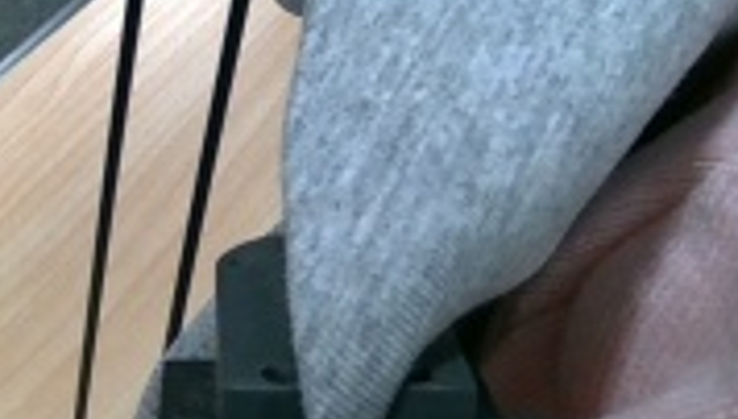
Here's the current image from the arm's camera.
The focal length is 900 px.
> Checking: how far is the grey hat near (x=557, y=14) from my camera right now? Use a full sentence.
The range from the camera to the grey hat near (x=557, y=14) is 3.5 inches.
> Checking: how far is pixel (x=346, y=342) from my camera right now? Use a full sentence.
The range from the camera to pixel (x=346, y=342) is 3.2 inches.
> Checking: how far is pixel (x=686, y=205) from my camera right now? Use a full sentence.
The range from the camera to pixel (x=686, y=205) is 4.6 inches.
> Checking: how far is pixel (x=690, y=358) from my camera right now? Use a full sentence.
The range from the camera to pixel (x=690, y=358) is 4.5 inches.
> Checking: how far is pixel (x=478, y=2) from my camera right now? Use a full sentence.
The range from the camera to pixel (x=478, y=2) is 3.5 inches.
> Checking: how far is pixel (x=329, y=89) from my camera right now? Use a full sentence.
The range from the camera to pixel (x=329, y=89) is 3.4 inches.
